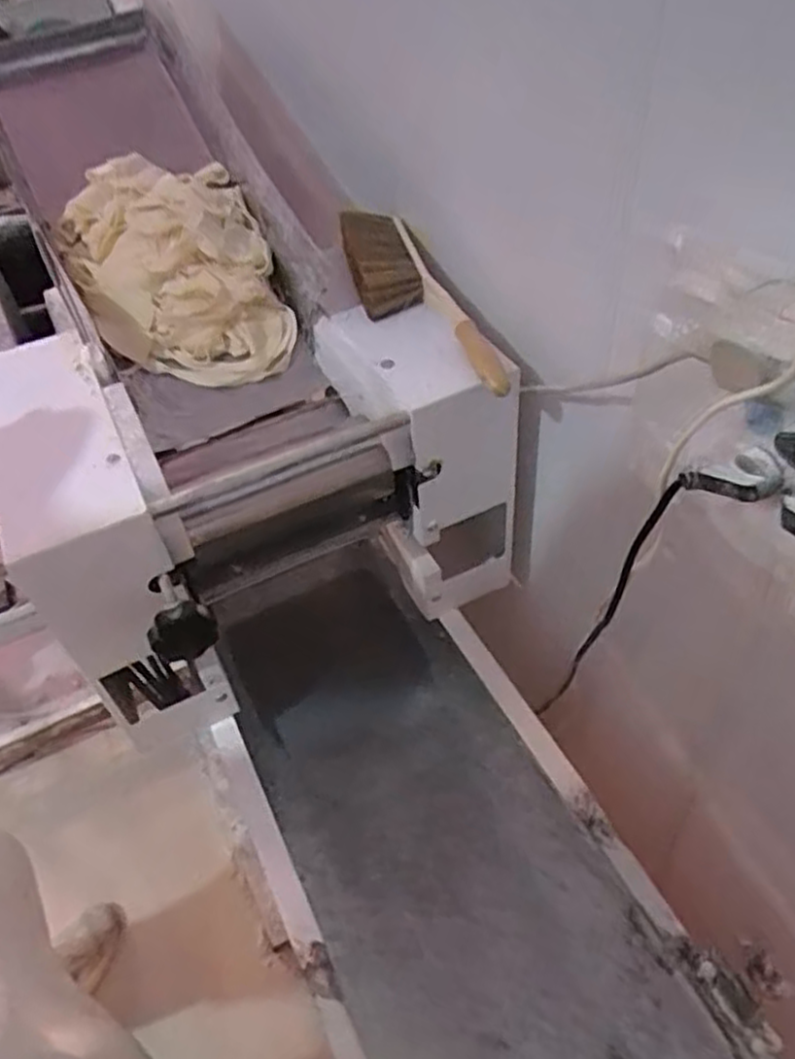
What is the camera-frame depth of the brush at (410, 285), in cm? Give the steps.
Edges: (362, 211), (497, 396)
Actual size parallel to the image plane: about 24.5 cm
Size in pixels = sqrt((497 - 362)^2 + (396 - 211)^2) = 229 px
Focal length: about 750 px
Depth = focal length * actual size / size in pixels = 750 * 24.5 / 229 = 80.2 cm
